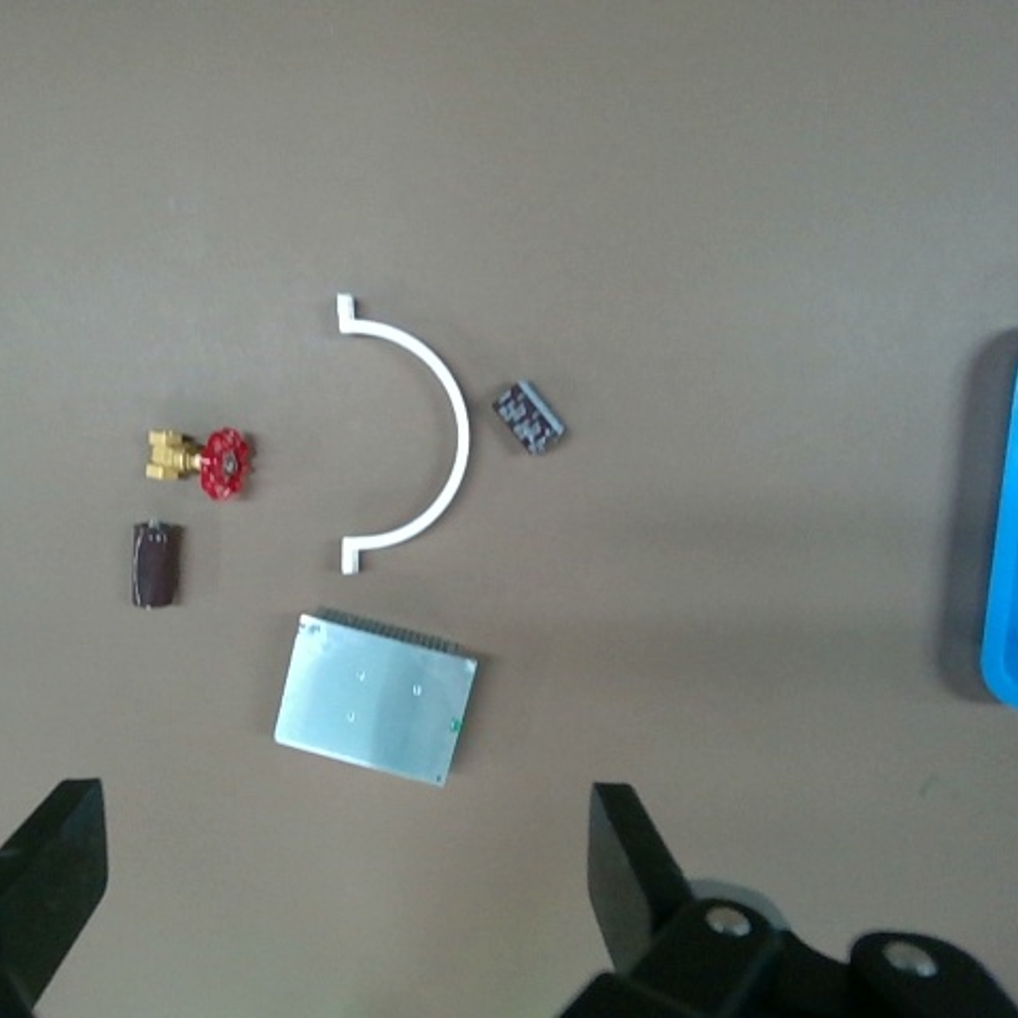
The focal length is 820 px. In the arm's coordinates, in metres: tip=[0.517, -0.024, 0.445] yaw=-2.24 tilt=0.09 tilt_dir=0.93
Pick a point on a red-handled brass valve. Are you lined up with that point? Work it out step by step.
Red-handled brass valve: pixel (219, 461)
Where the gripper would land: (443, 546)
Offset right in the picture ≈ -0.154 m
Offset up in the picture ≈ 0.067 m
Picture right, in the arm's axes = (cos(yaw), sin(yaw)) = (cos(-2.24), sin(-2.24)) = (-0.620, -0.784)
Picture up, in the arm's axes = (-sin(yaw), cos(yaw)) = (0.784, -0.620)
Move = offset right * picture right + offset up * picture up = -0.154 * (-0.620, -0.784) + 0.067 * (0.784, -0.620) = (0.148, 0.079) m
New position = tip + move = (0.517, -0.024) + (0.148, 0.079) = (0.665, 0.055) m
Length of the move = sqrt(0.148^2 + 0.079^2) = 0.168 m
Lined up (within 0.02 m)? 0.168 >= 0.02, so no
